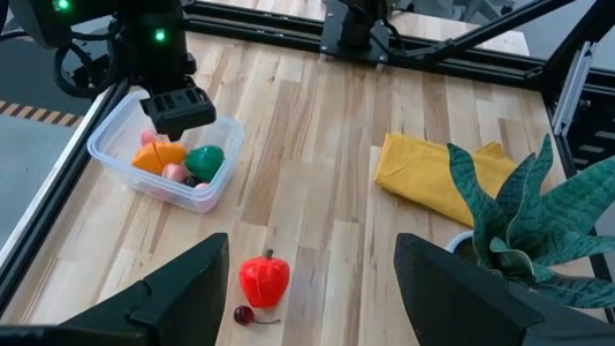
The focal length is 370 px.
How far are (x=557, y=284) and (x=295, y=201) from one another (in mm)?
310

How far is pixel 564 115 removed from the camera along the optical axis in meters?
0.661

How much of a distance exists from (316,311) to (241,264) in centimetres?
10.9

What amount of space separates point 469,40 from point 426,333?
68.5 cm

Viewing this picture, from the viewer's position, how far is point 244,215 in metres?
0.503

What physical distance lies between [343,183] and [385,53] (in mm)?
298

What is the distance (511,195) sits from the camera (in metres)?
0.378

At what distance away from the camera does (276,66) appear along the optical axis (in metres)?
0.684

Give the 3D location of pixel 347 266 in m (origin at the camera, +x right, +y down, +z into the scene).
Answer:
(0.050, 0.121, 0.480)

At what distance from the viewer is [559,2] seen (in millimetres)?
594

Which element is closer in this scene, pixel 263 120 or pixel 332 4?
pixel 263 120

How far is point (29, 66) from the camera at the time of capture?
5.987ft

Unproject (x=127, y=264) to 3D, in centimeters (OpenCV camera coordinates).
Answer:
(-22.2, 11.3, 44.1)

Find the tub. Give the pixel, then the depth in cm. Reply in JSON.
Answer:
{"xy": [118, 138], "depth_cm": 50.2}

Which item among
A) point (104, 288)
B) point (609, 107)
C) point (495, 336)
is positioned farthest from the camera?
point (609, 107)

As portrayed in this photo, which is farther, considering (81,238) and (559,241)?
(81,238)

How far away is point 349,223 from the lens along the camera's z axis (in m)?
0.518

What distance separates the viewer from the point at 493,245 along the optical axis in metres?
0.335
